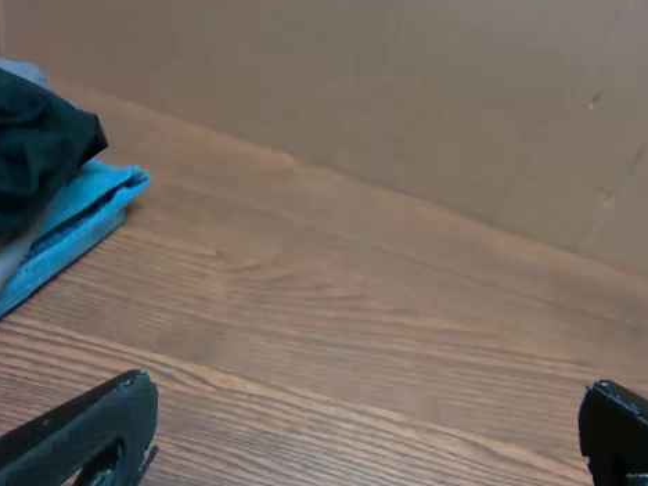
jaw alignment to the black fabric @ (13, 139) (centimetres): left 19.6 / up 1.4
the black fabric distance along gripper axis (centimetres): 17.1
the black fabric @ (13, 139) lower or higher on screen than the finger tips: higher
